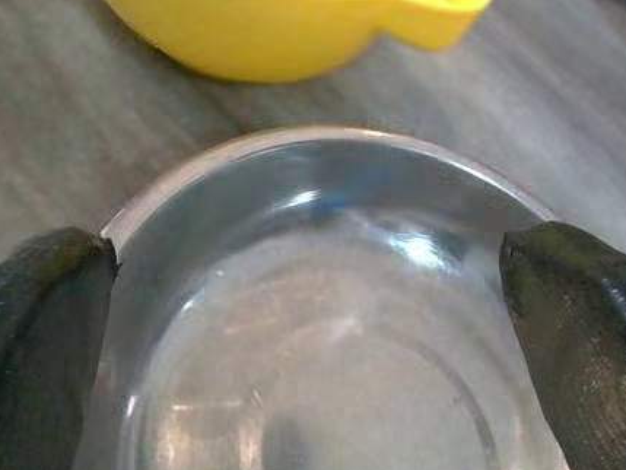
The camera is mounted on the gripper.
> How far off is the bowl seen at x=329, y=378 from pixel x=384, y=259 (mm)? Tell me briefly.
The distance of pixel x=384, y=259 from the bowl seen at x=329, y=378 is about 36 millimetres.
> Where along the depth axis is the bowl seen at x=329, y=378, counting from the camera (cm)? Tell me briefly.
The z-distance from the camera to the bowl seen at x=329, y=378 is 15.0 centimetres.
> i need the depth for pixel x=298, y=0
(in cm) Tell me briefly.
The distance between the lens and pixel x=298, y=0 is 13.7 centimetres.
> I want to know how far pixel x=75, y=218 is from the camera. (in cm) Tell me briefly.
Pixel x=75, y=218 appears at a camera distance of 14.6 centimetres.
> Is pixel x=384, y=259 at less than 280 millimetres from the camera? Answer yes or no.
yes
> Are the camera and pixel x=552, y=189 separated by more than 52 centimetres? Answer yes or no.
no
